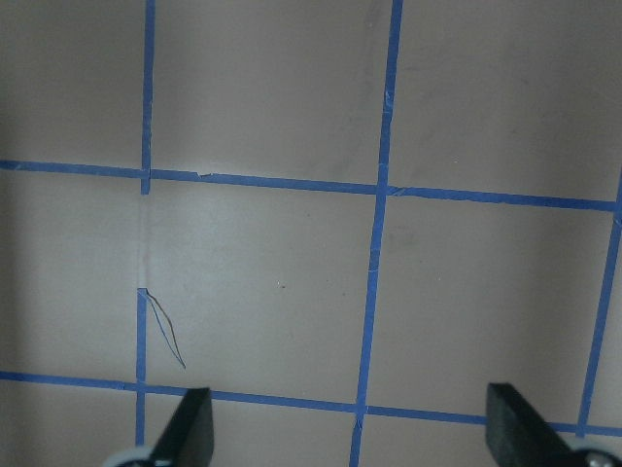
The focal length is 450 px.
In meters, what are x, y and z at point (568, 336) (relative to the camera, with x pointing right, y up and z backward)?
(0.266, -0.107, -0.471)

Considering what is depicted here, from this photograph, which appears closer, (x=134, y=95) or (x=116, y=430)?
(x=134, y=95)

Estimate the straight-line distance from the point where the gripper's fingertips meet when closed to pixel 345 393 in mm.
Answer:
355

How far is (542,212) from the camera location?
1.490 feet

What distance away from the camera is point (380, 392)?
19.36 inches

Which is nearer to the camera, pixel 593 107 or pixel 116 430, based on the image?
pixel 593 107

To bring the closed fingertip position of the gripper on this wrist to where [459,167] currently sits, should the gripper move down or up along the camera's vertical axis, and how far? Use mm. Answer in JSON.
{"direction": "up", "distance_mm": 123}

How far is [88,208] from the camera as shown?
48.2 centimetres

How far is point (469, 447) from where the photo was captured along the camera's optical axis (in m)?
0.495

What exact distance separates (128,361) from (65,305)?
0.093 metres

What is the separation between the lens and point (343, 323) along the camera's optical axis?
0.483 m

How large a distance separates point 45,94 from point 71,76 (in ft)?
0.114

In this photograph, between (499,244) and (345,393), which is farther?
(345,393)

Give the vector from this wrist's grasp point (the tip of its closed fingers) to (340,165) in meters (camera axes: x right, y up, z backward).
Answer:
(0.016, 0.126, -0.299)

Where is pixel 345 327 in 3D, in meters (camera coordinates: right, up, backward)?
(0.035, -0.100, -0.483)

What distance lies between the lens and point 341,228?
468 millimetres

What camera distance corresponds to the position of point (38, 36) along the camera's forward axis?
0.459 meters

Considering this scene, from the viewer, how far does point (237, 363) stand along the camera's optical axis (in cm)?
49.7

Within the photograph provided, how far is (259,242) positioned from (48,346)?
27.2cm

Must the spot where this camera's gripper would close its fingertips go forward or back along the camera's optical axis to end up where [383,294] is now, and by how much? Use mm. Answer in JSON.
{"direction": "forward", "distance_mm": 316}

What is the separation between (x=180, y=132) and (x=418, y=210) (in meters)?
0.256

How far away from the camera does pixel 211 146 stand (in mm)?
464

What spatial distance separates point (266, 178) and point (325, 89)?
0.350 ft

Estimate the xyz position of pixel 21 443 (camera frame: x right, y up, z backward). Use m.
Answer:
(-0.342, -0.246, -0.526)

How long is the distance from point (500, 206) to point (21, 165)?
0.501m
